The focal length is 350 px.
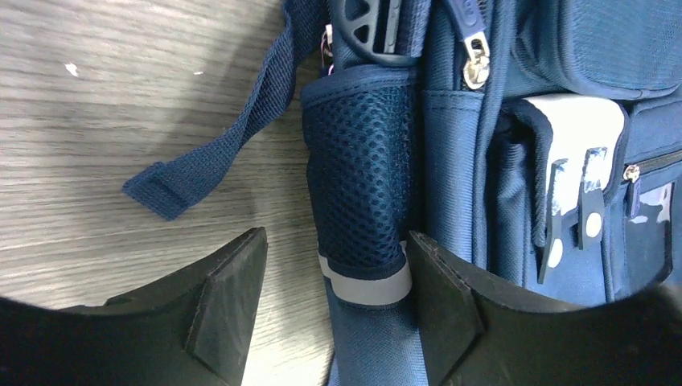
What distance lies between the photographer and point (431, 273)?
109 millimetres

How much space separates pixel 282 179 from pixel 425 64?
0.078 meters

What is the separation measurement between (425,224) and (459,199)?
0.69 inches

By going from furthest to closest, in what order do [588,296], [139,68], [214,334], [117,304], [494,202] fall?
[588,296] → [494,202] → [139,68] → [214,334] → [117,304]

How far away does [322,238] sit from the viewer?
13.2cm

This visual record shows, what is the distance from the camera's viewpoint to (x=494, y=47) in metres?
0.120

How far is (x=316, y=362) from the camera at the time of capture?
212 millimetres

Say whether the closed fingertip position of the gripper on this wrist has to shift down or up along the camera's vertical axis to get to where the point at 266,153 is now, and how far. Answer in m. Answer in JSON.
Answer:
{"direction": "up", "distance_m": 0.036}

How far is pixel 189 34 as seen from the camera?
11.8 centimetres

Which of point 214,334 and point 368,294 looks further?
point 368,294

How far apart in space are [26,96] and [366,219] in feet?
0.347

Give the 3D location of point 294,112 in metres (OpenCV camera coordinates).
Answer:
(-0.020, -0.035, 0.153)

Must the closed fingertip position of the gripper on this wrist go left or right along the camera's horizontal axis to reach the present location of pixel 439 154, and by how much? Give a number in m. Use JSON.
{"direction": "right", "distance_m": 0.038}

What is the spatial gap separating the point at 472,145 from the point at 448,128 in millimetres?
12

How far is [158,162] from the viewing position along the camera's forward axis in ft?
0.400

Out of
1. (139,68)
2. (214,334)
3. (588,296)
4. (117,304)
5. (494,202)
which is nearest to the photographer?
(117,304)

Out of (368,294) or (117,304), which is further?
(368,294)

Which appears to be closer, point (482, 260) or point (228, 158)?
point (228, 158)

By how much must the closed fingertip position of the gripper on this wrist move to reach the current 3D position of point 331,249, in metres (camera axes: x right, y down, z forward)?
(0.000, 0.002, -0.021)

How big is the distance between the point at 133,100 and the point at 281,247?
8.9cm

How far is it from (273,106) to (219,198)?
44 millimetres

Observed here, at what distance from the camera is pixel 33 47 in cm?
9.5

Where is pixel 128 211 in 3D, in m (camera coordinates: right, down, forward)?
(-0.075, 0.006, 0.121)

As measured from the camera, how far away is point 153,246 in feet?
0.427

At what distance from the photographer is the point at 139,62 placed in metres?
0.111

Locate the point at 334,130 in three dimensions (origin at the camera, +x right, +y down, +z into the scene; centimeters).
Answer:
(-0.2, -2.1, 11.4)

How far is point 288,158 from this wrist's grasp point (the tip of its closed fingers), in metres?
0.041
